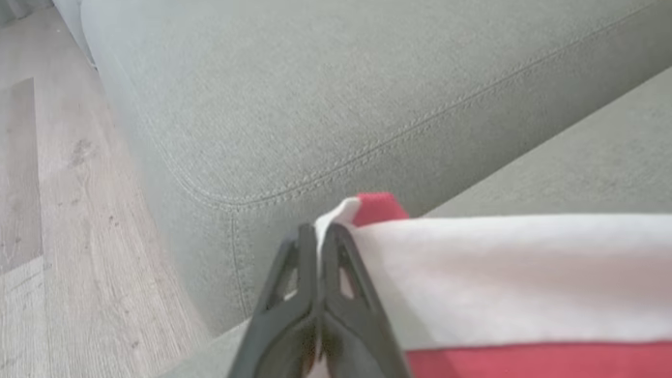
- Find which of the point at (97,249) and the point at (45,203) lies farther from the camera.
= point at (45,203)
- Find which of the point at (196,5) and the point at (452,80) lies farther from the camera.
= point at (196,5)
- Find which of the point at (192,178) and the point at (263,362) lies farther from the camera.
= point at (192,178)
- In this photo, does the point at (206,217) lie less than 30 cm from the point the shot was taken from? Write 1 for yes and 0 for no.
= 0
